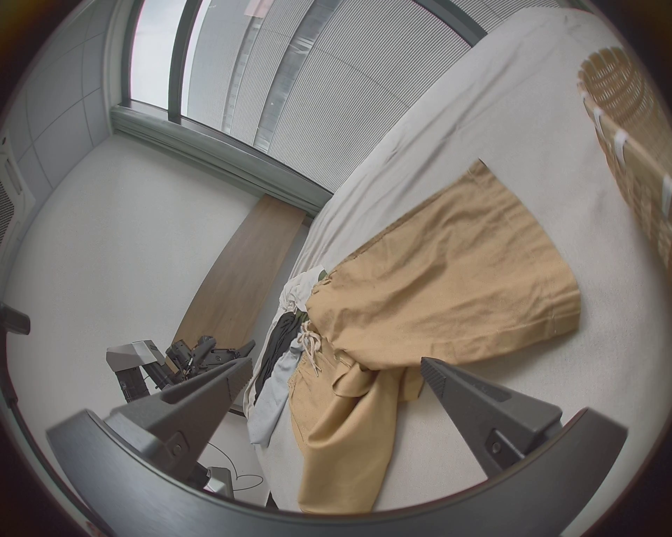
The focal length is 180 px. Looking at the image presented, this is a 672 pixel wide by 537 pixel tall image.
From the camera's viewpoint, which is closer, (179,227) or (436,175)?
(436,175)

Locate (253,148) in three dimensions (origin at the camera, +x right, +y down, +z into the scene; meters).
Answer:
(-0.623, -0.915, 1.142)

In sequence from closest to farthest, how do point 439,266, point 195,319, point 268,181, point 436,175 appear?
point 439,266 < point 436,175 < point 195,319 < point 268,181

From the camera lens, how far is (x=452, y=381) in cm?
6.1

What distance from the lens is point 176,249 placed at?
3.032 feet

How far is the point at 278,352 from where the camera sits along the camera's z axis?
525 millimetres

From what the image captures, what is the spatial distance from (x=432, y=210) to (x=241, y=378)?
0.931ft

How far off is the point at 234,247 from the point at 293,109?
0.97 meters

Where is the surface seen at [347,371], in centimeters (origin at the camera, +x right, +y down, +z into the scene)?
(1.1, 9.6, 15.8)

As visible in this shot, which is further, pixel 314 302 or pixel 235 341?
pixel 235 341

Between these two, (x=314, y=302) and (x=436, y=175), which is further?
(x=314, y=302)

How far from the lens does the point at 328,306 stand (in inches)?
11.80

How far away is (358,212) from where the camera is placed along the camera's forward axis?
1.800 feet

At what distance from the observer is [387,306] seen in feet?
0.68

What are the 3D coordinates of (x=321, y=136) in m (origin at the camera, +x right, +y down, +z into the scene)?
(-0.094, -0.867, 1.020)

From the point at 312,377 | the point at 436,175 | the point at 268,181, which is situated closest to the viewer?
the point at 436,175

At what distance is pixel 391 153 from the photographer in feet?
1.79

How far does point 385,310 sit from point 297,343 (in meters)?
0.33

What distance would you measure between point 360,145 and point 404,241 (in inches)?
40.86

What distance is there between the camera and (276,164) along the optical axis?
1.19 metres

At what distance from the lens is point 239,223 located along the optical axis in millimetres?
1197

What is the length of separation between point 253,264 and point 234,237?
9.48 inches

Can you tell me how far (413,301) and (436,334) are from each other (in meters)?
0.06
